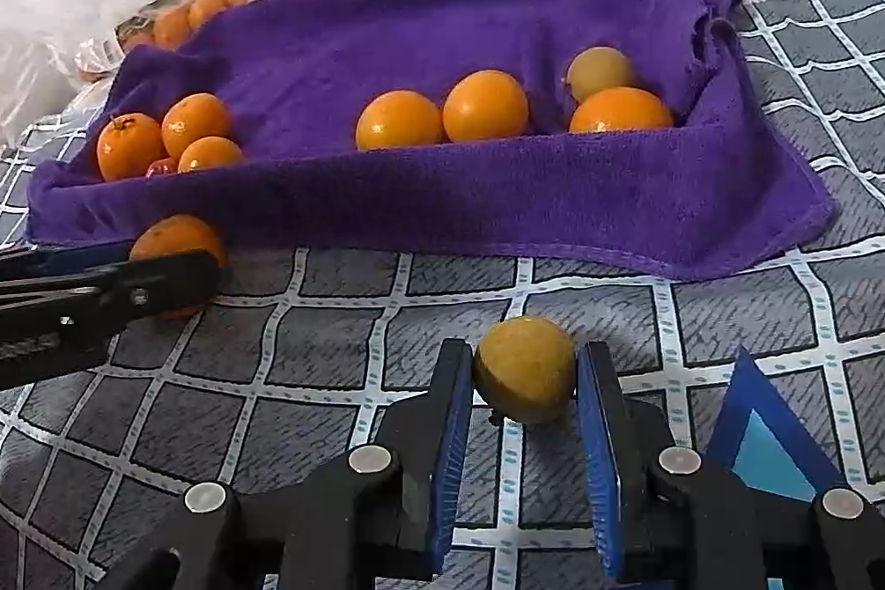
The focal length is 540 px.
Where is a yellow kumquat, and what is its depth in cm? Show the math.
Pixel: (526, 369)
Edges: (525, 315), (525, 424)
Apparent size = 424 − 315 = 109 px
True size ≈ 2.4 cm
Depth = focal length × true size ÷ apparent size = 540 × 2.4 ÷ 109 = 11.9 cm
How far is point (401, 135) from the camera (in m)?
0.19
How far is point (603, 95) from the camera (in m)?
0.18
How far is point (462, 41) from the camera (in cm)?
28.8
